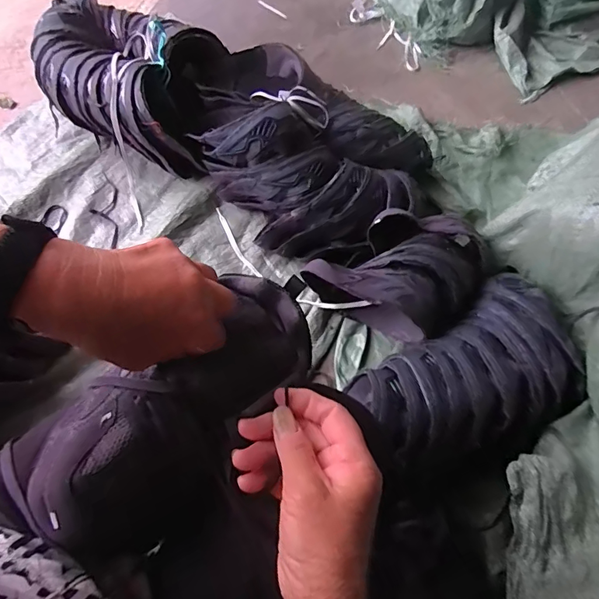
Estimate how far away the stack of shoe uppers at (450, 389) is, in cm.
64.1
